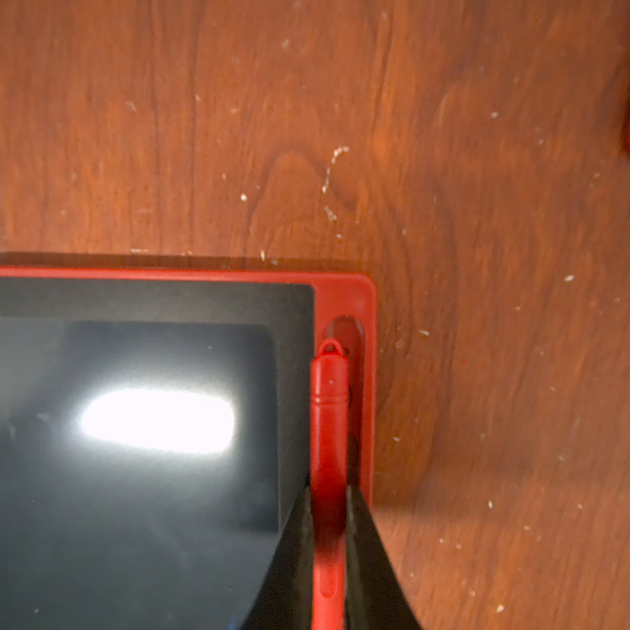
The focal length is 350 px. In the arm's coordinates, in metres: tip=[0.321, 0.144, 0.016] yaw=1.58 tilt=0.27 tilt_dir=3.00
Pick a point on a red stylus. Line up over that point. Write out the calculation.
Red stylus: at (328, 426)
Going straight down, the gripper lands at: (335, 500)
Error right in the image ≈ -0.003 m
Error up in the image ≈ 0.028 m
Image right, in the arm's axes = (cos(yaw), sin(yaw)) = (cos(1.58), sin(1.58)) = (-0.009, 1.000)
Image up, in the arm's axes = (-sin(yaw), cos(yaw)) = (-1.000, -0.009)
Move = error right × image right + error up × image up = -0.003 × (-0.009, 1.000) + 0.028 × (-1.000, -0.009) = (-0.028, -0.003) m
New position = tip + move = (0.321, 0.144) + (-0.028, -0.003) = (0.293, 0.141) m
Length of the move = √((-0.028)² + (-0.003)²) = 0.028 m
Lined up already (within 0.02 m)? 0.028 ≥ 0.02, so no
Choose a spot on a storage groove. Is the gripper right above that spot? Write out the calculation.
Storage groove: at (348, 332)
Going straight down, the gripper lands at: (335, 500)
Error right in the image ≈ 0.002 m
Error up in the image ≈ 0.046 m
Image right, in the arm's axes = (cos(yaw), sin(yaw)) = (cos(1.58), sin(1.58)) = (-0.009, 1.000)
Image up, in the arm's axes = (-sin(yaw), cos(yaw)) = (-1.000, -0.009)
Move = error right × image right + error up × image up = 0.002 × (-0.009, 1.000) + 0.046 × (-1.000, -0.009) = (-0.046, 0.002) m
New position = tip + move = (0.321, 0.144) + (-0.046, 0.002) = (0.275, 0.146) m
Length of the move = √((-0.046)² + 0.002²) = 0.046 m
Lined up (within 0.02 m)? 0.046 ≥ 0.02, so no
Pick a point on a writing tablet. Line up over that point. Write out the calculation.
Writing tablet: at (7, 463)
Going straight down, the gripper lands at: (335, 500)
Error right in the image ≈ -0.088 m
Error up in the image ≈ 0.012 m
Image right, in the arm's axes = (cos(yaw), sin(yaw)) = (cos(1.58), sin(1.58)) = (-0.009, 1.000)
Image up, in the arm's axes = (-sin(yaw), cos(yaw)) = (-1.000, -0.009)
Move = error right × image right + error up × image up = -0.088 × (-0.009, 1.000) + 0.012 × (-1.000, -0.009) = (-0.011, -0.088) m
New position = tip + move = (0.321, 0.144) + (-0.011, -0.088) = (0.310, 0.056) m
Length of the move = √((-0.011)² + (-0.088)²) = 0.089 m
Lined up already (within 0.02 m)? 0.089 ≥ 0.02, so no
